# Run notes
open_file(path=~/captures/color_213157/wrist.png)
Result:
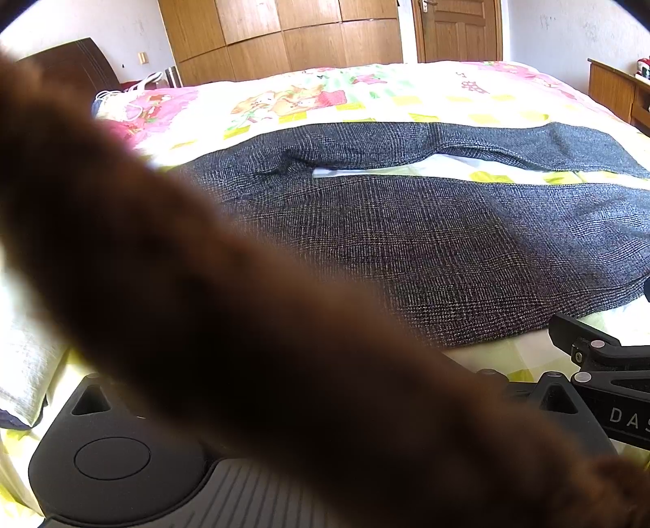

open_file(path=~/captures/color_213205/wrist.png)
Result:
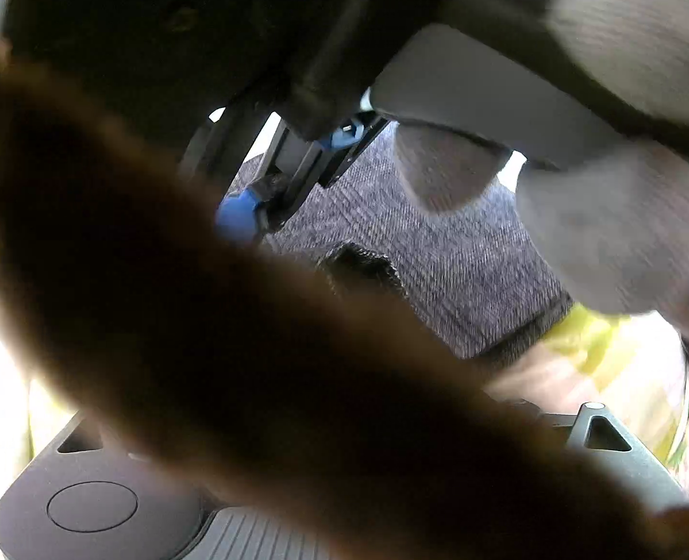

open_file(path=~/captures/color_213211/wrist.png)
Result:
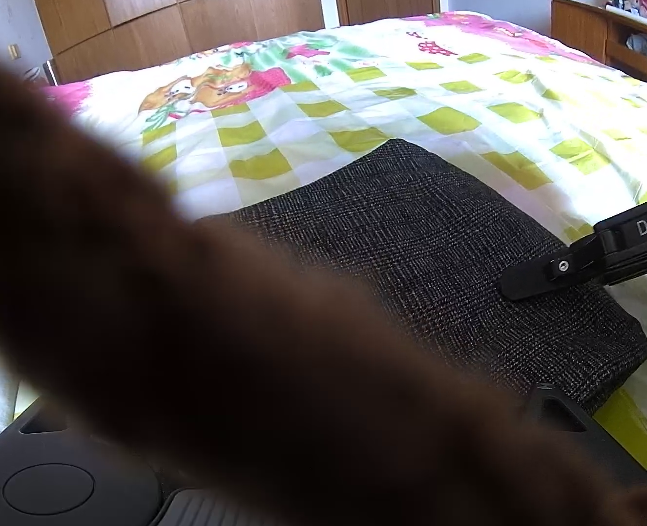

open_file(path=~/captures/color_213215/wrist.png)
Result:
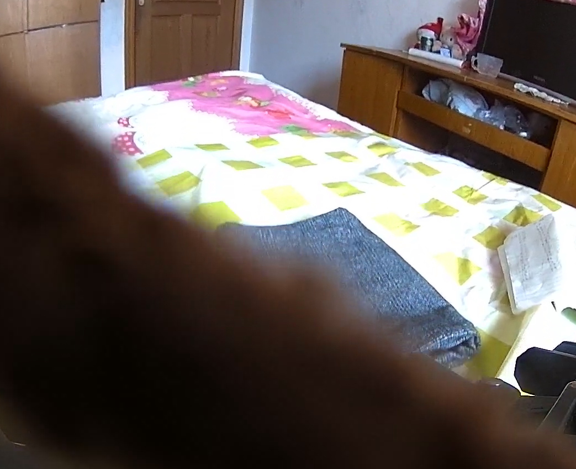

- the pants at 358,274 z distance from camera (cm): 40
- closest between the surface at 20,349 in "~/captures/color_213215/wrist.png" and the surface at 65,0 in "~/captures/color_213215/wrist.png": surface at 20,349 in "~/captures/color_213215/wrist.png"
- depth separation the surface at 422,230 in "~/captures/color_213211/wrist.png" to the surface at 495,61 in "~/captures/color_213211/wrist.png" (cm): 34
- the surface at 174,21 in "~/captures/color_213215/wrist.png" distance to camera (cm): 257
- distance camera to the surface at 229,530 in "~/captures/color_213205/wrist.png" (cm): 5
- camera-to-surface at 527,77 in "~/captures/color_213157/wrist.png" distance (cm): 68
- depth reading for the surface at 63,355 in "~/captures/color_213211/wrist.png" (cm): 6
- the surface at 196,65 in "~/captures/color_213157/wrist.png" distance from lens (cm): 167
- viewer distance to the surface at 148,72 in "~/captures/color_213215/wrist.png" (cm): 266
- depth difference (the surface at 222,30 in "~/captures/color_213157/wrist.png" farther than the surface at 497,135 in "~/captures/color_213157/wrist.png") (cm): 114
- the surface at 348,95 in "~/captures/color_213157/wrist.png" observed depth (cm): 57
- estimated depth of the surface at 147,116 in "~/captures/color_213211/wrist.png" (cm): 55
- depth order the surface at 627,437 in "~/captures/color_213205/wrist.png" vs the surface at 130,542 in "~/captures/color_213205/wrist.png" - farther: surface at 627,437 in "~/captures/color_213205/wrist.png"
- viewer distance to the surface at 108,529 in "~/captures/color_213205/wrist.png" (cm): 4
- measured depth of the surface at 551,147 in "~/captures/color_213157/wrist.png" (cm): 32
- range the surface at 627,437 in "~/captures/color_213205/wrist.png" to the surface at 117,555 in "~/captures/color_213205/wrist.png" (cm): 11
